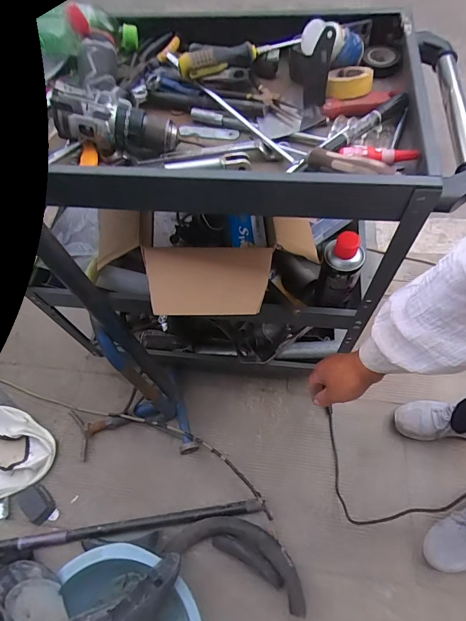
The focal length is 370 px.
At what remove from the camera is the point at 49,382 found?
110.5 cm

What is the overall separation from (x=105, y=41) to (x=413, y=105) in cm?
45.0

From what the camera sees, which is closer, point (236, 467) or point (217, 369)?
point (236, 467)

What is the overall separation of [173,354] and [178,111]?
60.0cm

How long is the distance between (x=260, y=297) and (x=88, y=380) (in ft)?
2.408

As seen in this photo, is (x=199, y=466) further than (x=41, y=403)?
No

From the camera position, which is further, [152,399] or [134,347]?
[152,399]

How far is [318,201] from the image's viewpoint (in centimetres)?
42.2

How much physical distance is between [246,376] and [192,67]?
2.487ft

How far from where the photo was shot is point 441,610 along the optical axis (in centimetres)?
79.4

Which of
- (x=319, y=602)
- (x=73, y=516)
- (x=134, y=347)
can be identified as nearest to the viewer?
(x=134, y=347)

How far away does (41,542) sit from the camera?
888 millimetres

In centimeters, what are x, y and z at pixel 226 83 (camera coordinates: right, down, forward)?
(-1.0, -33.9, 54.9)

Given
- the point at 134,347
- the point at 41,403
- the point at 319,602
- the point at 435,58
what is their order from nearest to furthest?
the point at 435,58 → the point at 134,347 → the point at 319,602 → the point at 41,403

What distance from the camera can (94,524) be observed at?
0.903 metres

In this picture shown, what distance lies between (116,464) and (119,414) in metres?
0.128

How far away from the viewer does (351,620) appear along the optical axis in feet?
2.579

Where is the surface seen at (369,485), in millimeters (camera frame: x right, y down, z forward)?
(334, 428, 898)

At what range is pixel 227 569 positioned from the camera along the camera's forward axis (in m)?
0.859

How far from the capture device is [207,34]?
619mm

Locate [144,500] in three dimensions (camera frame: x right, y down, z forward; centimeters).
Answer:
(-22.0, 47.6, 92.1)

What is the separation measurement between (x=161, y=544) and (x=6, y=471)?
460mm

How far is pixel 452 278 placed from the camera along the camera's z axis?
0.332 metres
